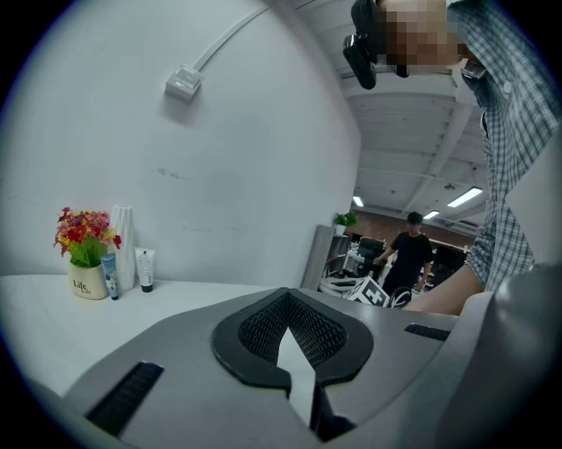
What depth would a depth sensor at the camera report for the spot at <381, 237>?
3.885 m.
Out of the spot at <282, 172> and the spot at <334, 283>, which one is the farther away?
The spot at <334, 283>.
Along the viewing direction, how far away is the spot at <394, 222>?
3.711 m.
